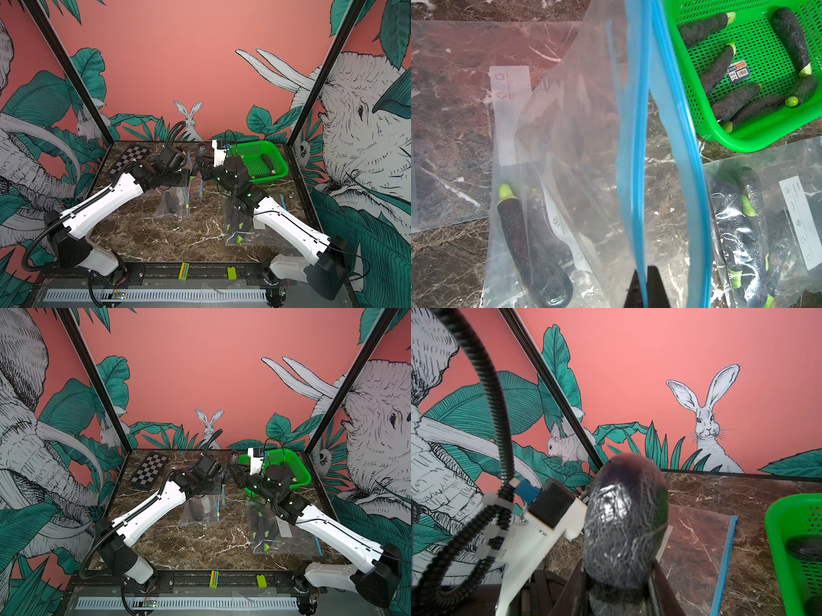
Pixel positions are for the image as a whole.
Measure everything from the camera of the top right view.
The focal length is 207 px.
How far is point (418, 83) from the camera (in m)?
0.28
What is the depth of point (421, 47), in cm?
28.3
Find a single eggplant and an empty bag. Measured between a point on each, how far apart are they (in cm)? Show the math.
Single eggplant: at (535, 253), depth ≈ 27.4 cm
Empty bag: at (437, 125), depth ≈ 27.5 cm
Difference in the image plane ≈ 20.6 cm
Depth difference = 27.5 - 27.4 = 0.1 cm
Total distance = sqrt(difference in the image plane^2 + depth difference^2) = sqrt(20.6^2 + 0.1^2) = 20.6 cm
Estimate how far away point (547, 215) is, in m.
0.28
